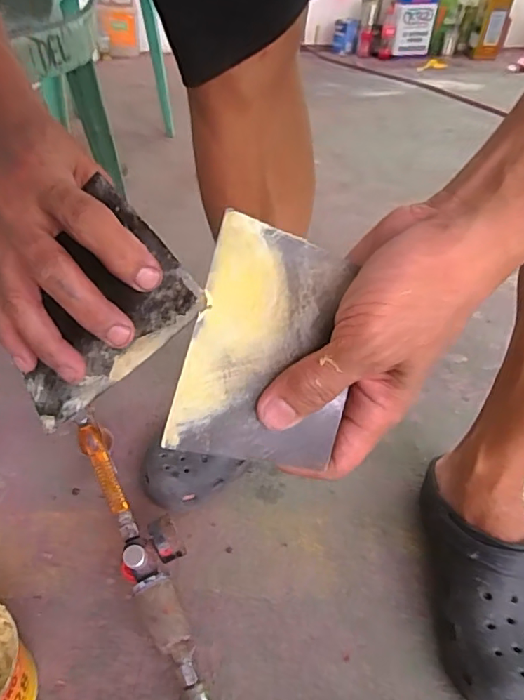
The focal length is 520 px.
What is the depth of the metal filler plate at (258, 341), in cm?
26.4
